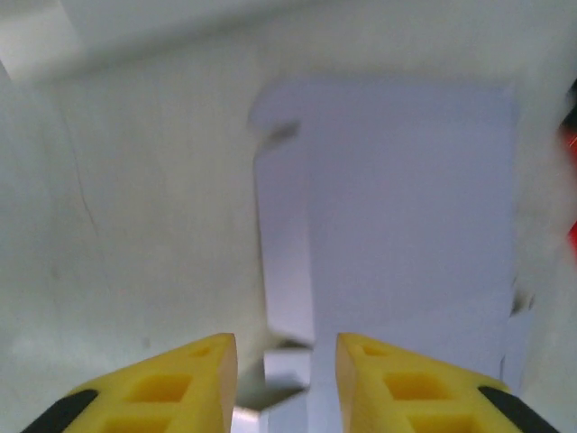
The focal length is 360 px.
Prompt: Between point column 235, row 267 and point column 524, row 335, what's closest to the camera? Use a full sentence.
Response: In this photo, of point column 235, row 267 and point column 524, row 335, the one closer to the camera is point column 235, row 267.

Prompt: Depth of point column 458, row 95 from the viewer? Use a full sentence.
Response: Measured from the camera, point column 458, row 95 is 26.5 cm away.

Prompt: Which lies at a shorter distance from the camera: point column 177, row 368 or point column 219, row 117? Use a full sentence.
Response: Measured from the camera, the closer of point column 177, row 368 and point column 219, row 117 is point column 177, row 368.

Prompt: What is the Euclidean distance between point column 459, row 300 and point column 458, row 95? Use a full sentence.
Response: The distance from point column 459, row 300 to point column 458, row 95 is 17.0 cm.

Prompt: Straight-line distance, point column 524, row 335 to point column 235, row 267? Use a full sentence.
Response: Taking depth into account, point column 524, row 335 and point column 235, row 267 are 28.6 cm apart.

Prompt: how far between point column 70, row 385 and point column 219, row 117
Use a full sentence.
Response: Point column 219, row 117 lies at a distance from point column 70, row 385 of about 16.3 cm.

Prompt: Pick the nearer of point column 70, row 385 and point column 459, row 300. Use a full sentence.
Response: Of point column 70, row 385 and point column 459, row 300, the lower depth value goes to point column 70, row 385.

